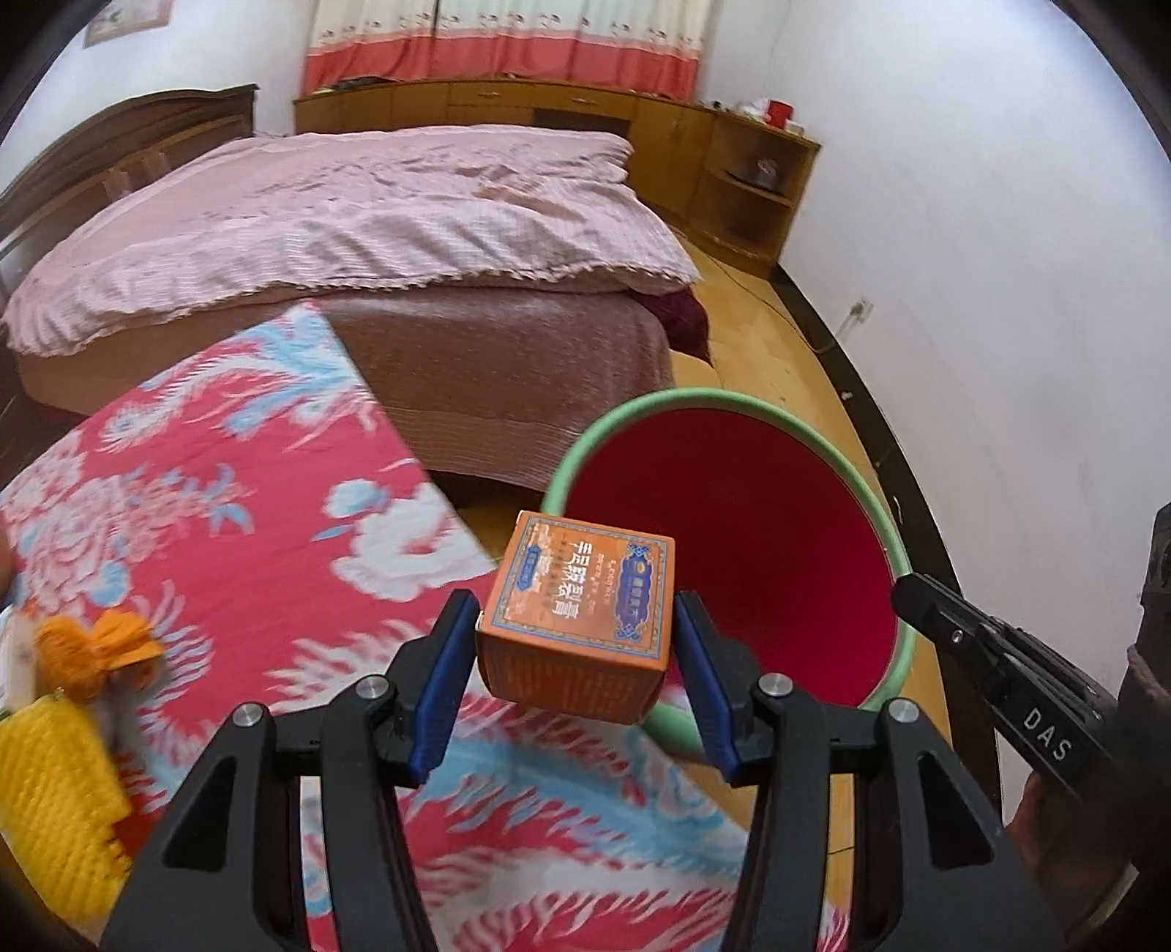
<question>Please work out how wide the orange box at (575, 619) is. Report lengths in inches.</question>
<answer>1.8 in</answer>
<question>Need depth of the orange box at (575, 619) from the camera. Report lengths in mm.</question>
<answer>105 mm</answer>
